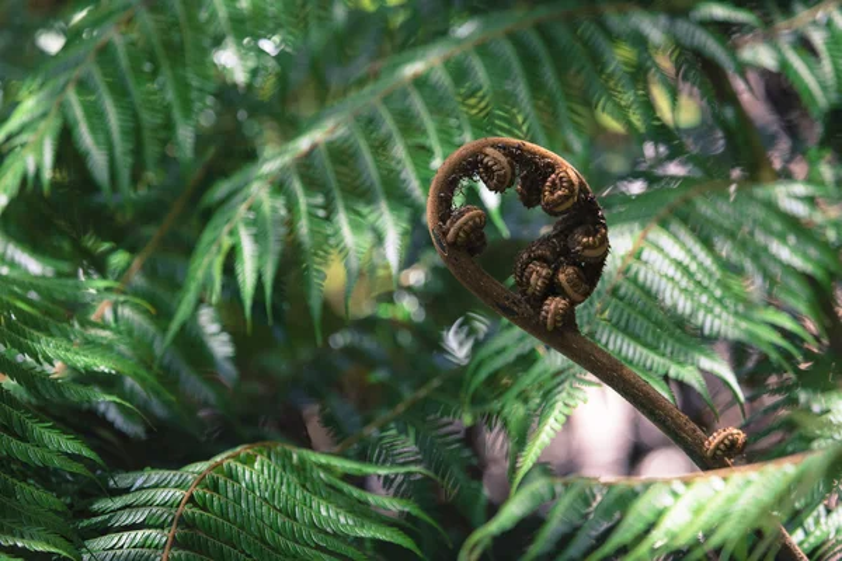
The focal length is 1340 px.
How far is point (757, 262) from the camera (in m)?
0.849
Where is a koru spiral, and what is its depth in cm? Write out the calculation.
Pixel: (550, 269)
Endpoints: (458, 149), (707, 466)
Size in pixels = √((707 − 458)² + (466 − 149)²) = 403 px
Real size ≈ 19.0 cm
Distance from the camera = focal length × real size ÷ size in pixels = 1340 × 19.0 ÷ 403 = 63.2 cm
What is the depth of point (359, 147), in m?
0.935
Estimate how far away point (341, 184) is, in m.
0.936
